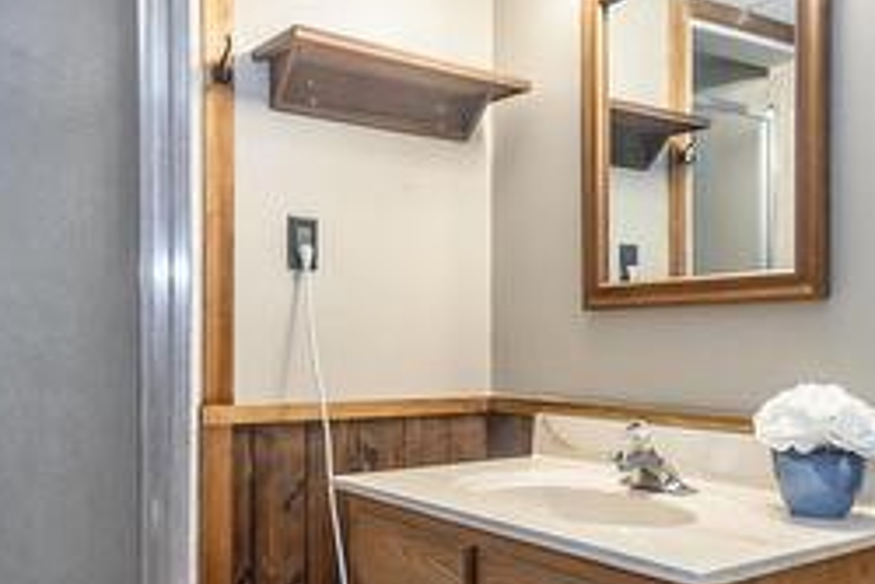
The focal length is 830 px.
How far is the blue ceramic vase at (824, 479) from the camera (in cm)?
119.9
